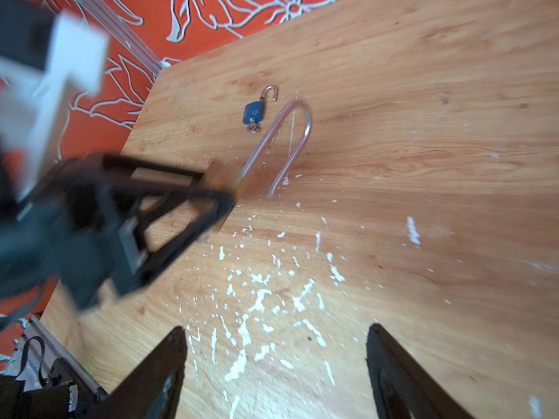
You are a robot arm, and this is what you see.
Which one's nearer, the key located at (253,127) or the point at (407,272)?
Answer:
point at (407,272)
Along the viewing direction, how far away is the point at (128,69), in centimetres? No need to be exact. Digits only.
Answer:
70
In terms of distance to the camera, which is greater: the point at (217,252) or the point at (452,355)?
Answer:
point at (217,252)
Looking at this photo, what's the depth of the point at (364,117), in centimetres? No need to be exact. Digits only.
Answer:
32
